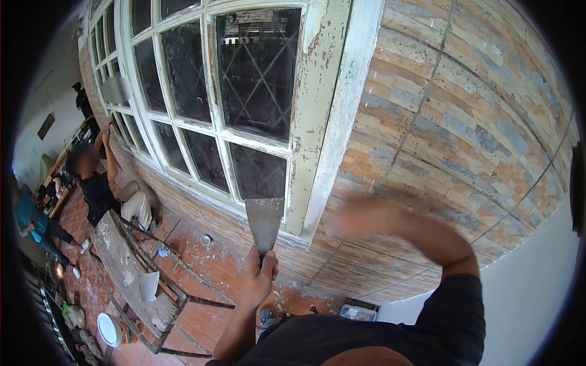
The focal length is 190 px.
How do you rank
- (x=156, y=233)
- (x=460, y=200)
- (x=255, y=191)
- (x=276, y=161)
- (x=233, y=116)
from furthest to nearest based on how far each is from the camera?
(x=156, y=233) > (x=255, y=191) > (x=276, y=161) > (x=233, y=116) > (x=460, y=200)

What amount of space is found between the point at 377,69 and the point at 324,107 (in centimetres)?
13.8

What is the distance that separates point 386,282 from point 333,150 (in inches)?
30.29

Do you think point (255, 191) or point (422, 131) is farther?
point (255, 191)

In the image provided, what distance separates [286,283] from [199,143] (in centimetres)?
117.9

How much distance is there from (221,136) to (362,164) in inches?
16.21

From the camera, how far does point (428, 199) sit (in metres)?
0.371

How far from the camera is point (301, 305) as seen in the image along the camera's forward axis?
1213 mm

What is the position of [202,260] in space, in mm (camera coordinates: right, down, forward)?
(-837, 613, 1377)

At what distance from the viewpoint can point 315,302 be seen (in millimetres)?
1231

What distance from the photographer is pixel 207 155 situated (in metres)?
0.648

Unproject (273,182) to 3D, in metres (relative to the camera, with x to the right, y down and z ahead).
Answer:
(-0.083, -0.020, 0.606)

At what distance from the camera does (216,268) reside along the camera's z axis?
1.339 m

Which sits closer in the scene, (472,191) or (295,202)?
(472,191)

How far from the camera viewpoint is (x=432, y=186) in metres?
0.339

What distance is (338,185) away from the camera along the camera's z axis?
46.1cm

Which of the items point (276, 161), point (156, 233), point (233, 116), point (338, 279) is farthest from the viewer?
point (156, 233)

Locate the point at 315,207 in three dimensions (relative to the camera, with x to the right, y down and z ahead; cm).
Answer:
(5.1, 5.7, 59.5)

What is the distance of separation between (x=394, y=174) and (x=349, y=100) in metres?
0.181

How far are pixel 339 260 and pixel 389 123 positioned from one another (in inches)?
24.79

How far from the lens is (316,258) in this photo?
33.22 inches

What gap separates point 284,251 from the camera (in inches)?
36.72

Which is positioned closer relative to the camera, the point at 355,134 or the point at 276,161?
the point at 355,134
